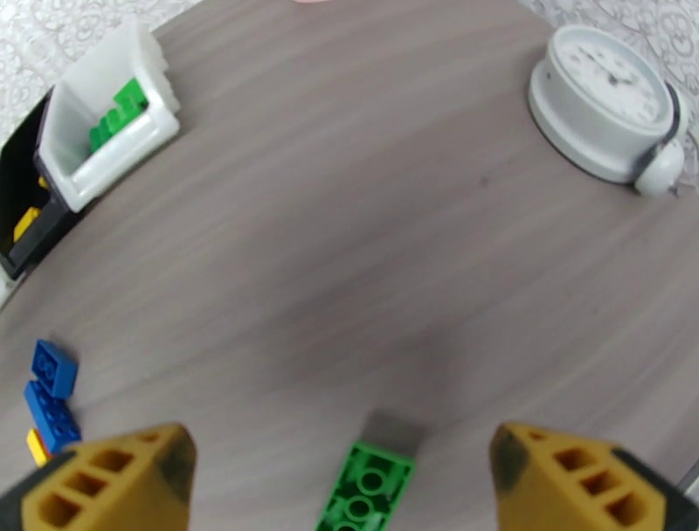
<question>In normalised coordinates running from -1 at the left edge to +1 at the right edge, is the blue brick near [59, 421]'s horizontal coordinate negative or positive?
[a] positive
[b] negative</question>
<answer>[b] negative</answer>
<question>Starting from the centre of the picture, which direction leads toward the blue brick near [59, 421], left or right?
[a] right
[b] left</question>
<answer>[b] left</answer>
